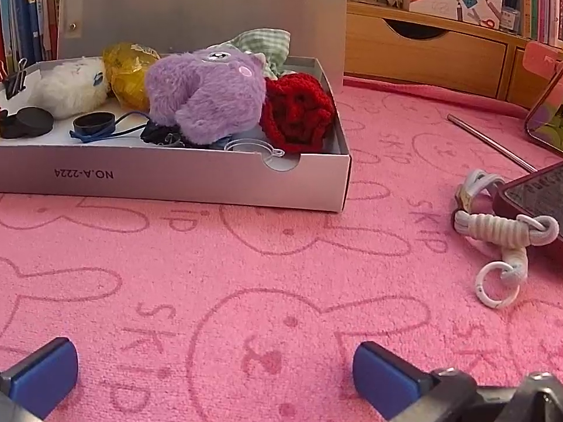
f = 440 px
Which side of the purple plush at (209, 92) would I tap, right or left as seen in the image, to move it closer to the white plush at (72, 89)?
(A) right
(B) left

(A) right

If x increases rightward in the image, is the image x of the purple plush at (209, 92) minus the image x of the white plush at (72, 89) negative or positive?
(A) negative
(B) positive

(B) positive

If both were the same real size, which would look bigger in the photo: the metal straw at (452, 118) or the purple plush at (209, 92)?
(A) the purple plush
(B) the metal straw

(A) the purple plush

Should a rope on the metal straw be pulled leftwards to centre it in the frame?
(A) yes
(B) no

(A) yes

